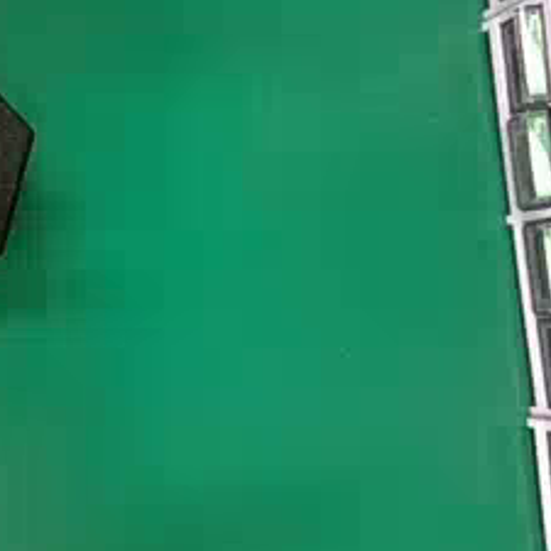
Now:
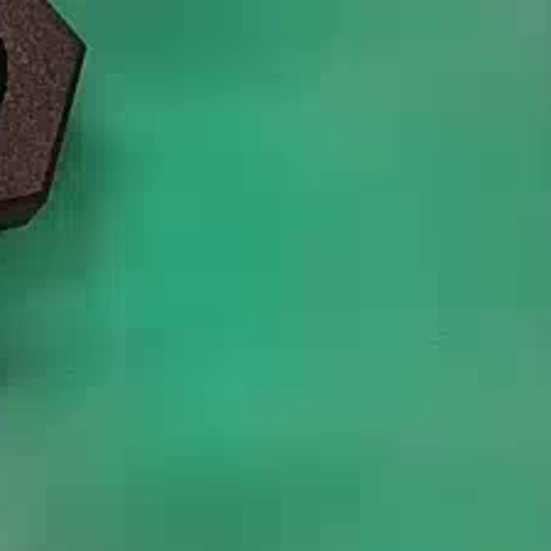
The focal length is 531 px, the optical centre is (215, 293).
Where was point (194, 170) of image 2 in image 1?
[134, 217]
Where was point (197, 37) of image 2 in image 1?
[136, 107]
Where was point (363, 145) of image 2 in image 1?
[282, 192]
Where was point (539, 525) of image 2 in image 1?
[443, 514]
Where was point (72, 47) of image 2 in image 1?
[23, 135]
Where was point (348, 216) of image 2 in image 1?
[269, 252]
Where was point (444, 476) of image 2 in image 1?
[356, 472]
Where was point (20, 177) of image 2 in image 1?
out of view
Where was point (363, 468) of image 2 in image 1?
[282, 466]
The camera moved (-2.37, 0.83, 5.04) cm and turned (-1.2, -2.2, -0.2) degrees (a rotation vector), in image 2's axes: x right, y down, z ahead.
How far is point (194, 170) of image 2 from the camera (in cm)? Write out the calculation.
In image 1: (134, 217)
Lens distortion: small
With the camera's turn undone = (134, 217) rotated by (1.2, 2.2, 0.2) degrees = (155, 206)
Parallax in x = 155 - 194 = -39 px
Pixels from centre = 155 - 215 = -60 px
Depth = (focal length × move right - pixels from centre × move ahead) / parallax = (531 × (-2.37) - (-60) × 5.04) / (-39) = (-1258.47 - (-302.4)) / (-39) = -956.07 / (-39) = 24.5 cm
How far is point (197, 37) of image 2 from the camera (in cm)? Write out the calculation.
In image 1: (136, 107)
Lens distortion: small
With the camera's turn undone = (136, 107) rotated by (1.2, 2.2, 0.2) degrees = (157, 95)
Parallax in y = 95 - 37 = 58 px
Pixels from centre = 95 - 293 = -198 px
Depth = (focal length × move down - pixels from centre × move ahead) / parallax = (531 × 0.83 - (-198) × 5.04) / 58 = (440.73 - (-997.92)) / 58 = 1438.65 / 58 = 24.8 cm
